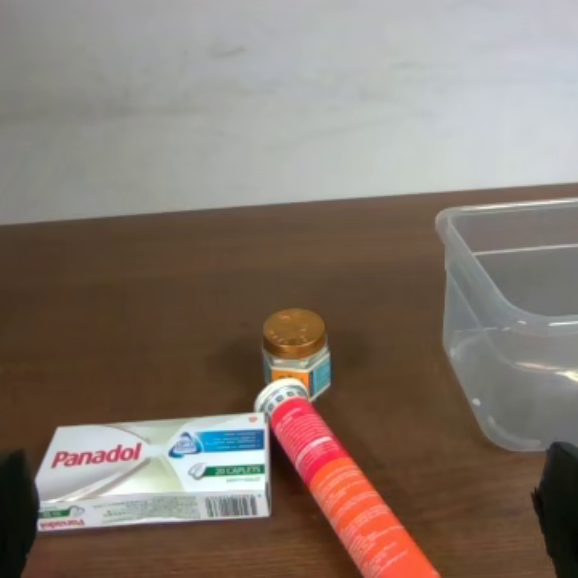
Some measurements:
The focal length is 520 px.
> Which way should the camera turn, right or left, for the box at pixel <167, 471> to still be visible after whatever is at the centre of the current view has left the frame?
left
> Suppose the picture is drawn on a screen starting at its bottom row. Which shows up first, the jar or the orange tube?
the orange tube
